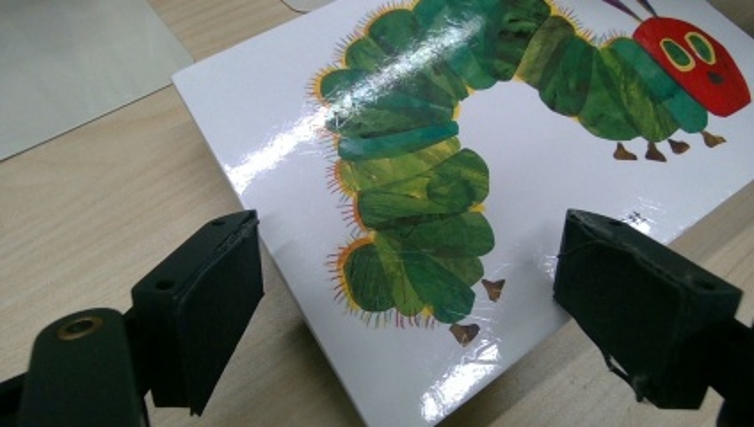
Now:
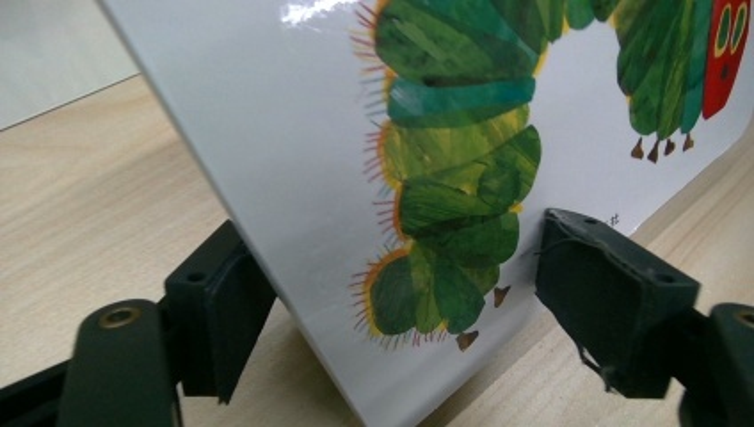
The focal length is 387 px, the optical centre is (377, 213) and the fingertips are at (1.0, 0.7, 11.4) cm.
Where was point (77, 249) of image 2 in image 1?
[98, 267]
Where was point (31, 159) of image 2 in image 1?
[58, 175]
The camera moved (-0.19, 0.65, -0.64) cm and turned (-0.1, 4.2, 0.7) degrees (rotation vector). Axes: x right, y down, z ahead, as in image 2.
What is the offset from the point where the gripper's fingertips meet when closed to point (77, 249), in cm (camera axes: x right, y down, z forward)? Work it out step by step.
Match in image 1: (98, 267)
Lens distortion: small
Corrected for the turn = (98, 267) rotated by (0.1, -4.2, -0.7) degrees = (53, 273)
Disparity in x = 53 - 77 = -24 px
Pixels from centre = 53 - 377 = -324 px
Depth = (focal length * move right - pixels from centre * move ahead) / disparity = (387 * (-0.19) - (-324) * (-0.64)) / (-24) = (-73.53 - 207.36) / (-24) = -280.89 / (-24) = 11.7 cm
Right of the camera = (x - centre x) * depth / focal length = (77 - 377) * 11.7 / 387 = -9.1 cm
Down from the camera = (y - centre y) * depth / focal length = (249 - 213) * 11.7 / 387 = 1.1 cm
Offset = (right, down, depth) - fingertips = (-9.1, 1.1, 11.7) - (1.0, 0.7, 11.4) = (-10.1, 0.4, 0.3) cm
Would the fingertips close on that exact spot? no
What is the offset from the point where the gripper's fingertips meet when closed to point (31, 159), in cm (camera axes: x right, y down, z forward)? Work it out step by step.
Match in image 1: (58, 175)
Lens distortion: small
Corrected for the turn = (58, 175) rotated by (0.1, -4.2, -0.7) degrees = (7, 176)
Disparity in x = 7 - 31 = -24 px
Pixels from centre = 7 - 377 = -370 px
Depth = (focal length * move right - pixels from centre * move ahead) / disparity = (387 * (-0.19) - (-370) * (-0.64)) / (-24) = (-73.53 - 236.8) / (-24) = -310.33 / (-24) = 12.9 cm
Right of the camera ~ -11.7 cm
Down from the camera ~ -1.8 cm
Offset = (right, down, depth) - fingertips = (-11.7, -1.8, 12.9) - (1.0, 0.7, 11.4) = (-12.7, -2.5, 1.5) cm
Would the fingertips close on that exact spot? no
